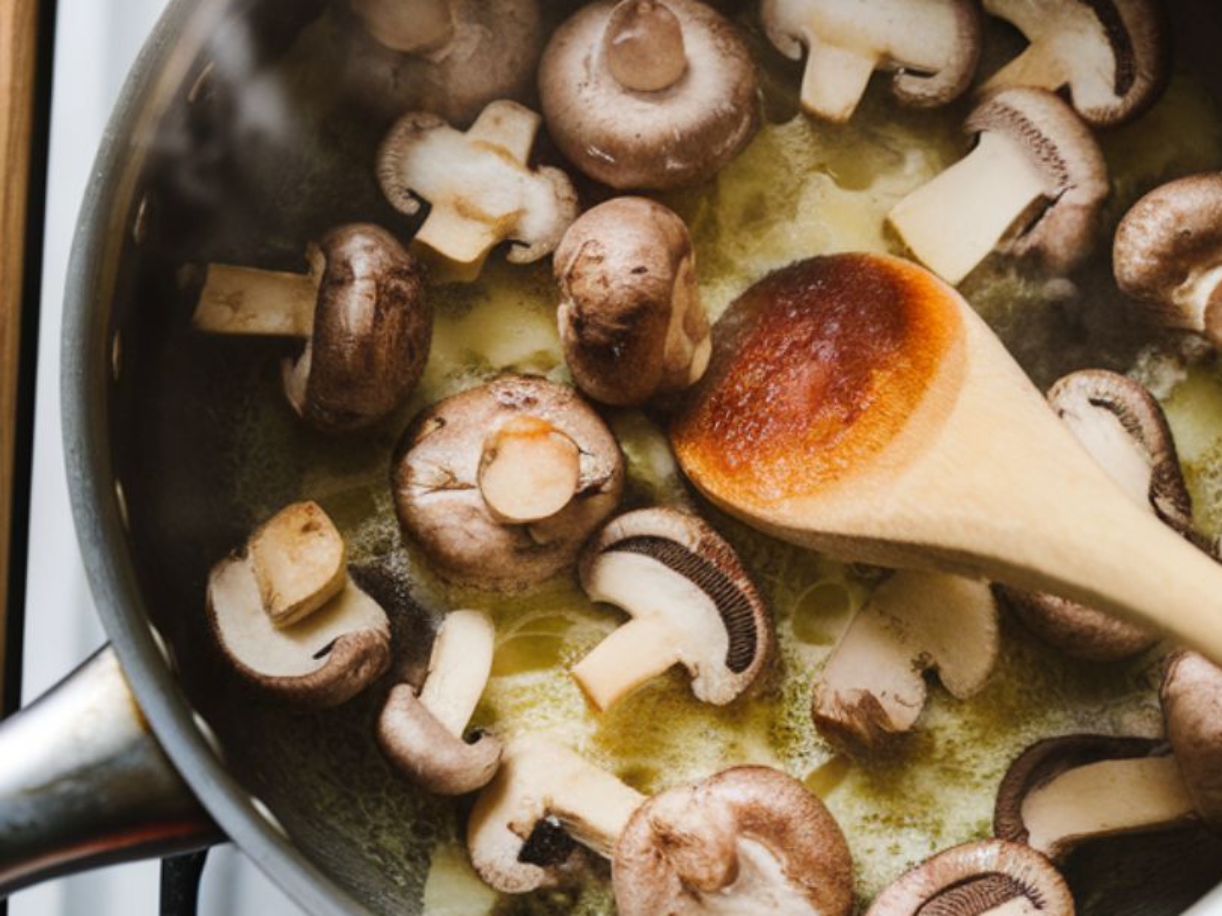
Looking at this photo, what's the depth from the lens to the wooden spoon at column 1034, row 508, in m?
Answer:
0.491 m
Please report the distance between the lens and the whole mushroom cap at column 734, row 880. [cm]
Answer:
50.4 cm
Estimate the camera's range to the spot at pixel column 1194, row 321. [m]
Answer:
0.537 m
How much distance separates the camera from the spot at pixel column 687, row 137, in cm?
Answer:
53.3 cm
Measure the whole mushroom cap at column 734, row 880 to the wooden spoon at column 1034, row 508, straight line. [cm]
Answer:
9.4 cm
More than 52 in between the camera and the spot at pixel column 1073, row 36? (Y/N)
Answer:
N
